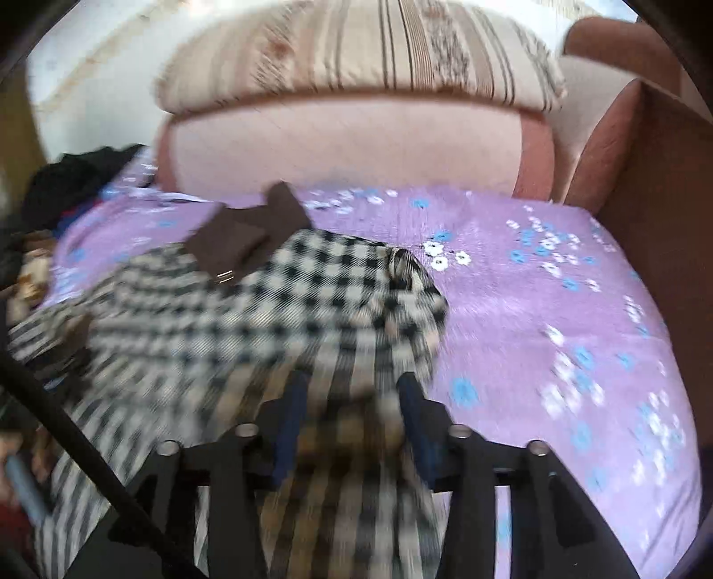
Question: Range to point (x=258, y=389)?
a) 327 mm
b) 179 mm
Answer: b)

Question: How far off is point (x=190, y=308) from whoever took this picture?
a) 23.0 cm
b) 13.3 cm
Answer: a)

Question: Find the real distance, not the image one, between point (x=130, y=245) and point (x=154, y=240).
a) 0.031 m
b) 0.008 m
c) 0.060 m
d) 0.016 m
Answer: c)

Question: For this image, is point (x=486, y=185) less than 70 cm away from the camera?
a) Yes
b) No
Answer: a)

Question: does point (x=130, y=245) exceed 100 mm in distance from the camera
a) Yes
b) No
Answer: a)

